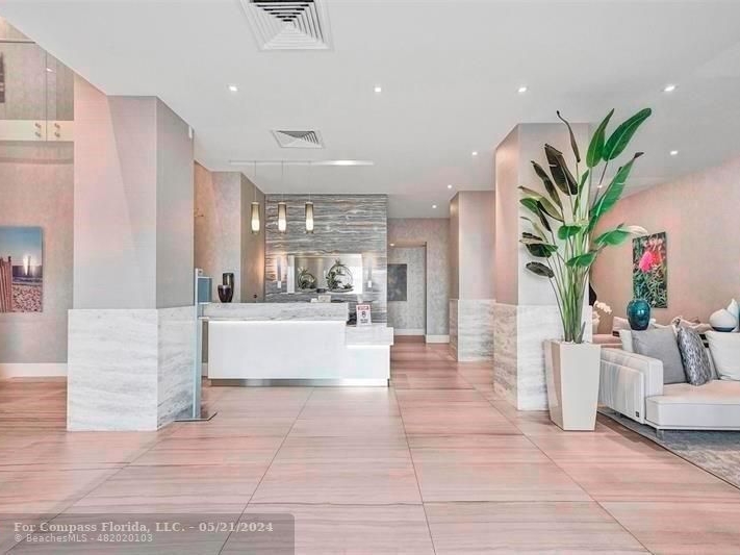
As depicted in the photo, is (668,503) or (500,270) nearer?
(668,503)

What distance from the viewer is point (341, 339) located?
6287 mm

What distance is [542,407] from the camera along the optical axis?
16.3 feet

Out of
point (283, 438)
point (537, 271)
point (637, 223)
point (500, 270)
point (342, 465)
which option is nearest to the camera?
point (342, 465)

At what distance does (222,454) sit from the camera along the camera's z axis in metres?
3.64

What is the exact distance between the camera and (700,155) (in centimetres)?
639

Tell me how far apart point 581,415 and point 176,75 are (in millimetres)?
4636

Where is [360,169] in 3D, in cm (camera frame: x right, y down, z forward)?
(-14, -163, 704)

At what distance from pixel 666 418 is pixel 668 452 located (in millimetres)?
303

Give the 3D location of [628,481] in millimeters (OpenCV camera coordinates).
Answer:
(1727, 1365, 3123)

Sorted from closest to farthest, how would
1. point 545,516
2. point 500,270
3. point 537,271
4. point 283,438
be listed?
point 545,516 → point 283,438 → point 537,271 → point 500,270

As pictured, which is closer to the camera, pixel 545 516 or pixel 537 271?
pixel 545 516

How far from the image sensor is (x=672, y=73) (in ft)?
12.7

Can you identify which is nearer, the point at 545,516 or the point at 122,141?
the point at 545,516

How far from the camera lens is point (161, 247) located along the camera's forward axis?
444 centimetres

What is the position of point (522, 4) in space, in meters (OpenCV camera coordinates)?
(0.96, -1.70, 2.92)

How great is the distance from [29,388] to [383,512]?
5438 millimetres

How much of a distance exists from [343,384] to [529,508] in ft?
12.5

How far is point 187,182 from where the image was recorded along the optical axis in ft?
16.7

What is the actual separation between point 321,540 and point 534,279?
354cm

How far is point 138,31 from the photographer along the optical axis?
3.28 metres

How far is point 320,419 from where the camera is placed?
465 centimetres

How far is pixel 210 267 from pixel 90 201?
3054 millimetres
